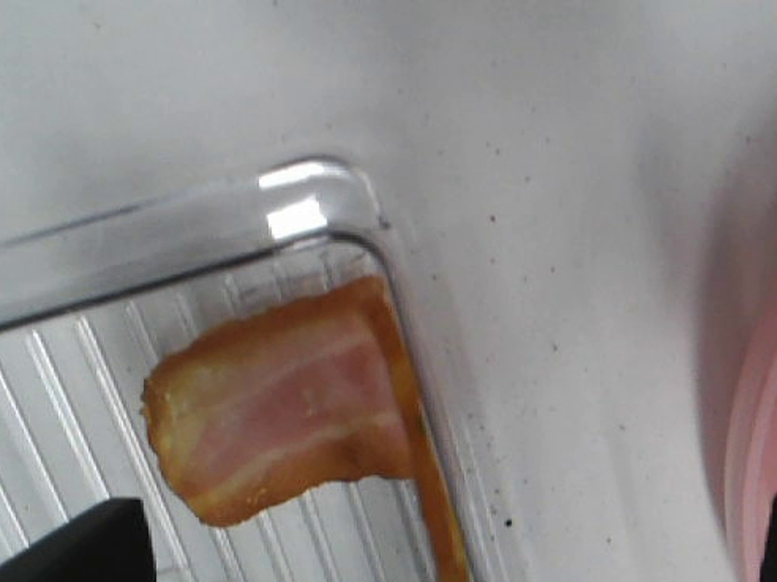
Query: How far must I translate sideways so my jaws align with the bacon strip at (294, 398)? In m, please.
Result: left by 0.035 m
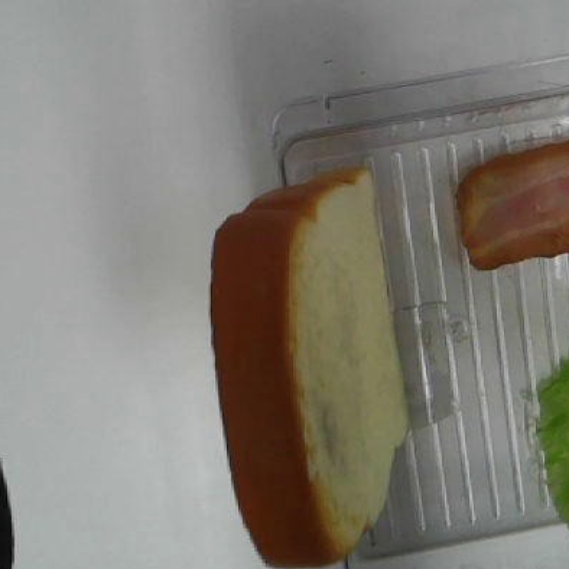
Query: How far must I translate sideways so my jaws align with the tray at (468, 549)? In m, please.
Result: right by 0.079 m
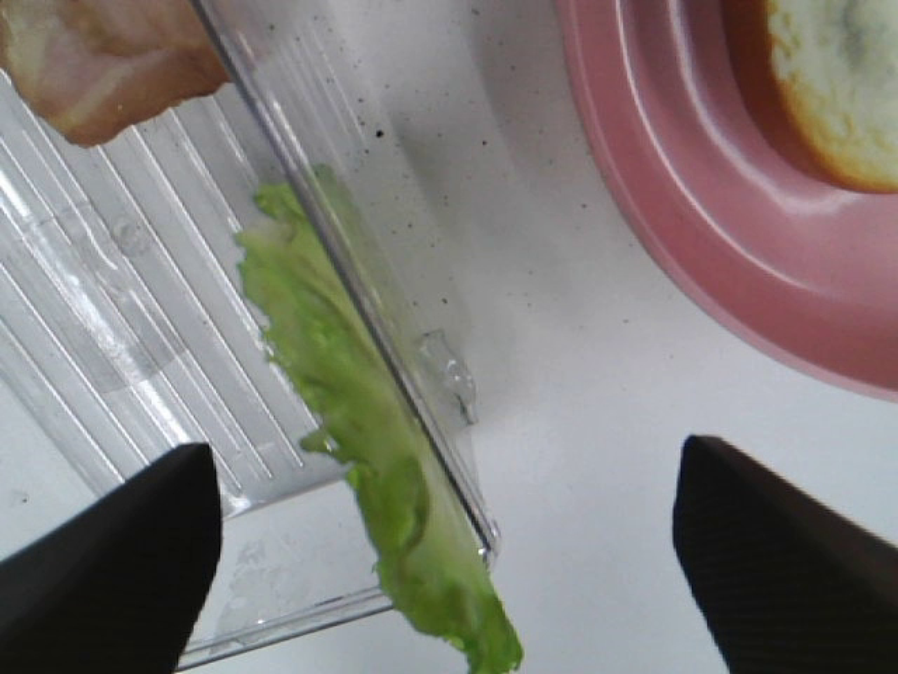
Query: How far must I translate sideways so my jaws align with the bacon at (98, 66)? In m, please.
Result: left by 0.078 m
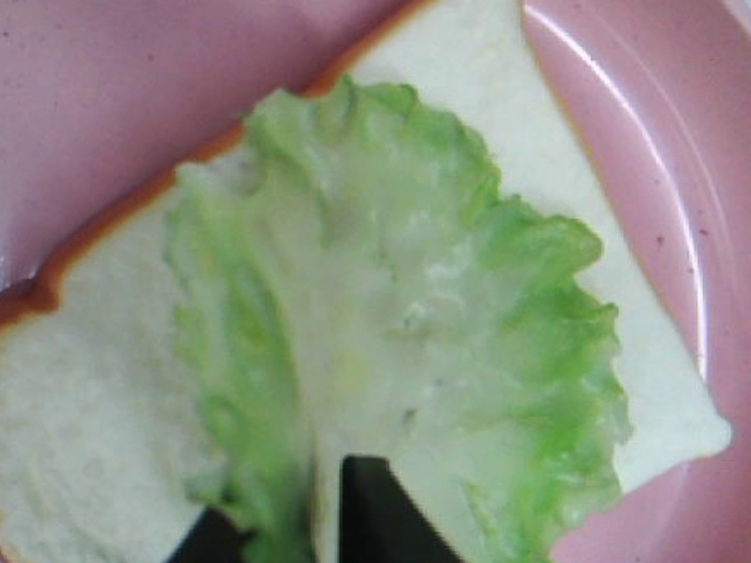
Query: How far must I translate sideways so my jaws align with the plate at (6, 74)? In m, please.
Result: left by 0.052 m
